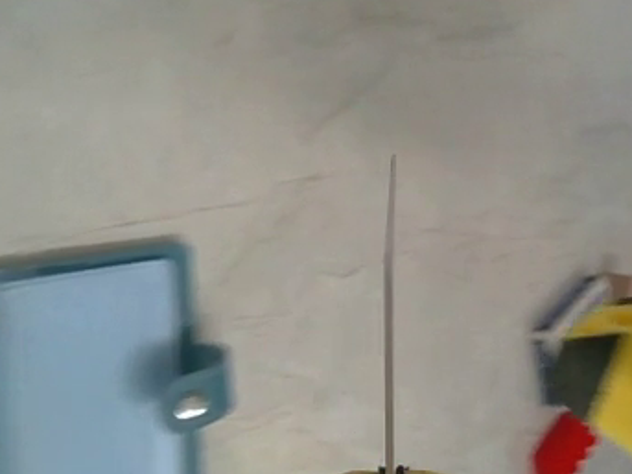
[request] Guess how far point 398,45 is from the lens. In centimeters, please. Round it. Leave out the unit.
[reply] 37
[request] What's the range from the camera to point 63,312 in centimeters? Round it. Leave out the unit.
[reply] 25
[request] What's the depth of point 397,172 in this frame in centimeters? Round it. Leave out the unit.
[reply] 38
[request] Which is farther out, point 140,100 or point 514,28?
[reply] point 514,28
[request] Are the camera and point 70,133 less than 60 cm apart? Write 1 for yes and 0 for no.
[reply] 1
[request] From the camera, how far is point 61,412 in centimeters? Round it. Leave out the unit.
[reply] 25
